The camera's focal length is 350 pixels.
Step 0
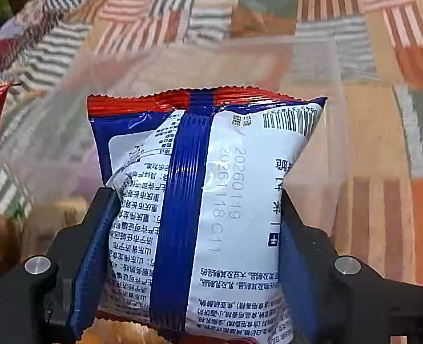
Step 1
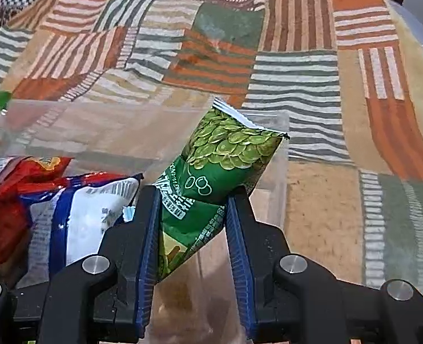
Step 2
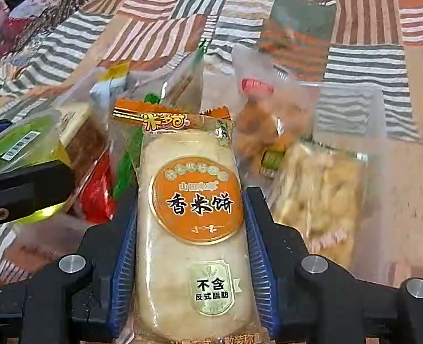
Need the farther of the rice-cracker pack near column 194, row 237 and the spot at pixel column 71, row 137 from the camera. The spot at pixel column 71, row 137
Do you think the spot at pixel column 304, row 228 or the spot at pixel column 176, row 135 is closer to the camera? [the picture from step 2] The spot at pixel column 176, row 135
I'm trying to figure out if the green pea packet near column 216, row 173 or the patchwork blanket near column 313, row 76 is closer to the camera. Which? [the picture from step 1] The green pea packet
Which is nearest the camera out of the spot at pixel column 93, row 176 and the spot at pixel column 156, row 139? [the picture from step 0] The spot at pixel column 156, row 139
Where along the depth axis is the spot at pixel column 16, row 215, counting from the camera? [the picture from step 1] 8.2 inches
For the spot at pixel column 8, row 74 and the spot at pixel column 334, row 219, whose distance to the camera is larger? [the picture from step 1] The spot at pixel column 8, row 74
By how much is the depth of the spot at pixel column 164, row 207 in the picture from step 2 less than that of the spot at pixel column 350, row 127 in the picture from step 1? 10.6 inches
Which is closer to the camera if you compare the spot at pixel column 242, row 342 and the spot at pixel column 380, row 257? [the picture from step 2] The spot at pixel column 242, row 342
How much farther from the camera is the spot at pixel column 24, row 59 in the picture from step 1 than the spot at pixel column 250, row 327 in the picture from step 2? 17.5 inches
